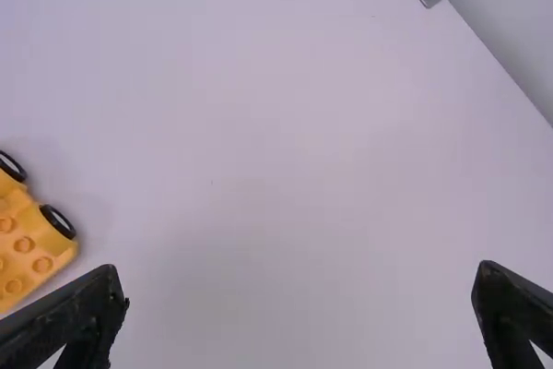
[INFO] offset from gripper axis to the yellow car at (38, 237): 151 mm left and 63 mm down
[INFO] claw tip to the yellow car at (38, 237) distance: 189 mm
